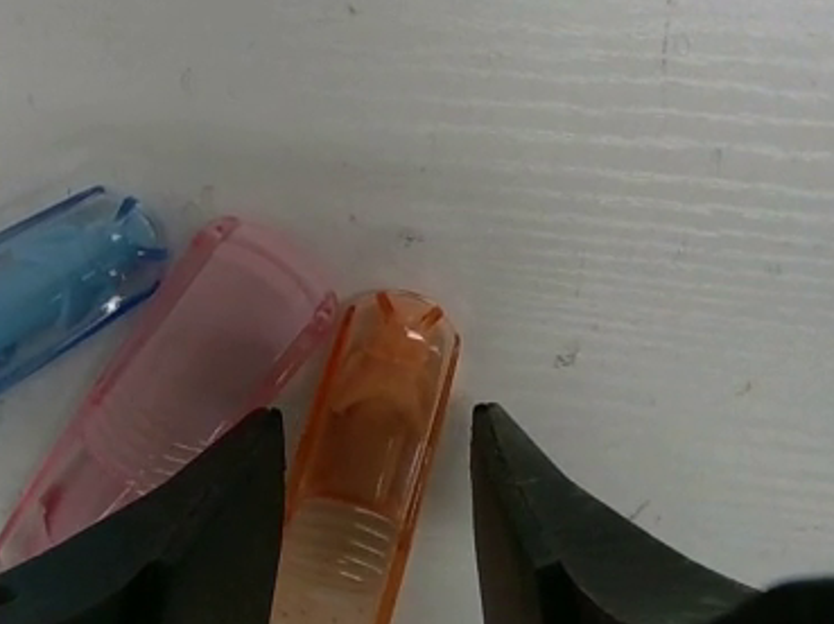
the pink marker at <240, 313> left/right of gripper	left
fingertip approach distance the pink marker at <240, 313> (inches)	0.5
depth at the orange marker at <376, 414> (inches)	5.9
